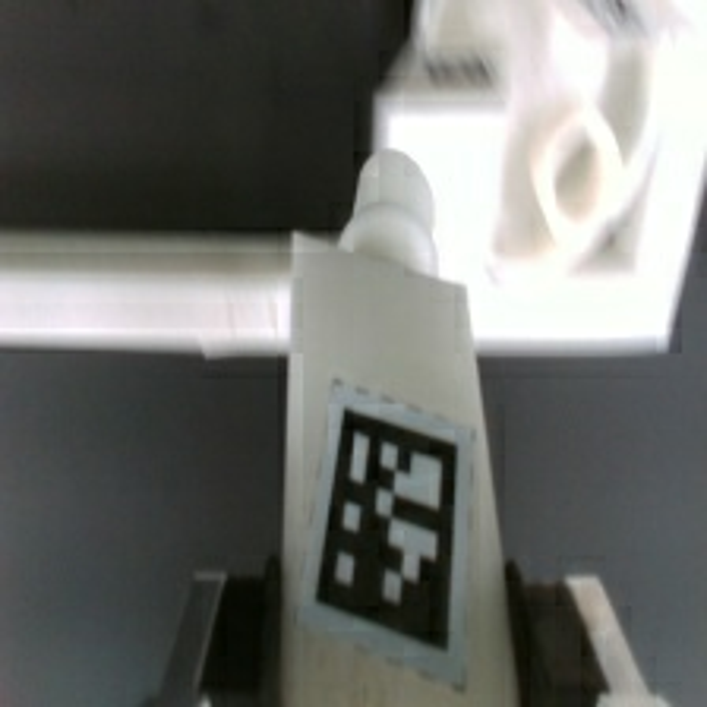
**Question:** What's the range from the camera to pixel (33, 71)?
[A] 231 mm [B] 442 mm [C] 121 mm
**Answer:** A

**Question:** Let me know the depth of pixel (36, 462).
[A] 161 mm [B] 933 mm [C] 289 mm [D] 519 mm
**Answer:** C

**Question:** what's the real distance pixel (36, 462) to pixel (137, 112)
[A] 139 mm [B] 286 mm
**Answer:** A

